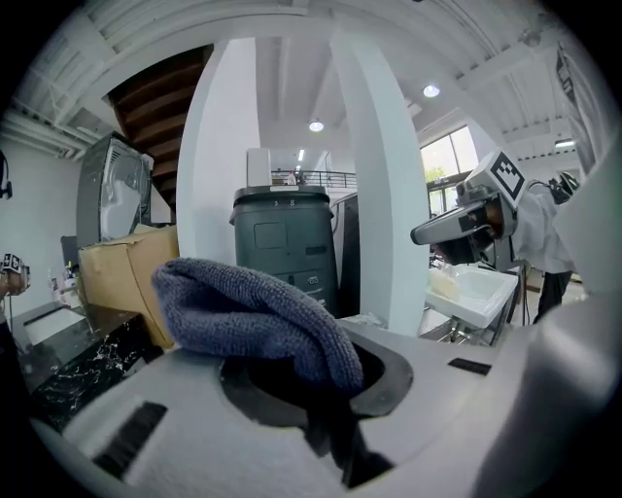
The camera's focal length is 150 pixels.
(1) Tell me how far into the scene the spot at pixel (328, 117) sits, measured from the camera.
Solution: 385 cm
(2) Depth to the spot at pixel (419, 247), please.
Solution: 49 cm
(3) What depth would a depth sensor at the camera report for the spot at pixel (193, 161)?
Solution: 50 cm
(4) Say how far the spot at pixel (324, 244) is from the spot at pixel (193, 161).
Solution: 76 cm
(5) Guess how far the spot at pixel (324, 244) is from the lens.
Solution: 77 cm
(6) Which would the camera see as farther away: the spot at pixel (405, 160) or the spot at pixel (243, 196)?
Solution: the spot at pixel (243, 196)
